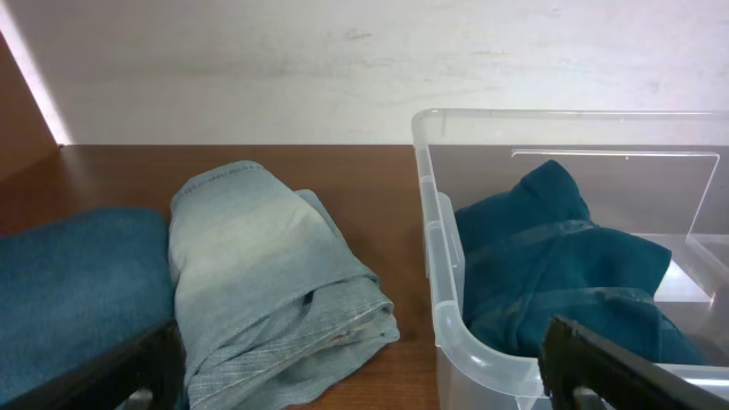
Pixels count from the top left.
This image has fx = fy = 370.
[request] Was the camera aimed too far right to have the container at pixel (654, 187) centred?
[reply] No.
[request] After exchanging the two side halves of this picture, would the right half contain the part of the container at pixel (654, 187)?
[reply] No.
